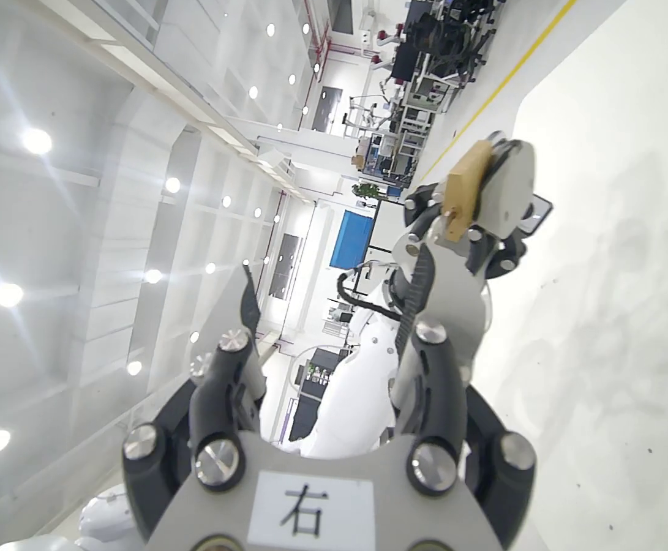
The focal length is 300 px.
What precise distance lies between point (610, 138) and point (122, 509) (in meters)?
0.746

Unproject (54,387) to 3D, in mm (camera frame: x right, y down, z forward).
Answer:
(-3044, 1242, 2873)

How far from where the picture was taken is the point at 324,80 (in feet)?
20.547

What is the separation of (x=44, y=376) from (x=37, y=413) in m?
0.388

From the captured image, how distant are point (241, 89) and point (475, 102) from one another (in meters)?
3.377

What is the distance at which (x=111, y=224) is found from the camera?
3.003 meters

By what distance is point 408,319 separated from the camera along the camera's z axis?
0.335ft

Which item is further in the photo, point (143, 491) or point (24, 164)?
point (24, 164)

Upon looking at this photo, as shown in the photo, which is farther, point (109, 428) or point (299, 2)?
point (299, 2)

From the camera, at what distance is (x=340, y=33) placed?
5.949 meters

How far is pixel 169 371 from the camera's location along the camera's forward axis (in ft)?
14.942

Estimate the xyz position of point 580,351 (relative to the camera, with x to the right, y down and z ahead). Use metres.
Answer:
(0.247, 0.075, 0.300)

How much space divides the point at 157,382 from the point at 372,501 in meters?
5.334

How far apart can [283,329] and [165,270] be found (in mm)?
3136

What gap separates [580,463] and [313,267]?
20.748 feet

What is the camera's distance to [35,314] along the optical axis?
257.3 centimetres

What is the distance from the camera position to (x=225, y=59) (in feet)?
12.267

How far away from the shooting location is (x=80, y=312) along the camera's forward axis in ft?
9.895

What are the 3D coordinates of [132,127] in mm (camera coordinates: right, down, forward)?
(-2200, -1639, 2914)

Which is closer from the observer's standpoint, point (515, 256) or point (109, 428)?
point (515, 256)

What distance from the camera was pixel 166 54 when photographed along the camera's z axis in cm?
295.4

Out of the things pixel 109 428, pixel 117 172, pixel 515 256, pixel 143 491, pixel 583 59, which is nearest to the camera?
pixel 143 491

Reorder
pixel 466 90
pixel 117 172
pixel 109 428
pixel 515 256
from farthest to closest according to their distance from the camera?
pixel 466 90
pixel 109 428
pixel 117 172
pixel 515 256
